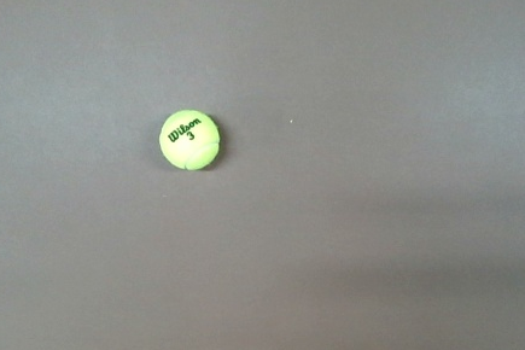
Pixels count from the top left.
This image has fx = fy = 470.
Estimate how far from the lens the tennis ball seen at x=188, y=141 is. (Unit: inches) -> From the viewpoint of this photo, the tennis ball seen at x=188, y=141 is 20.5 in away.
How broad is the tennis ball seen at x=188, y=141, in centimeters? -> The tennis ball seen at x=188, y=141 is roughly 7.0 cm across.
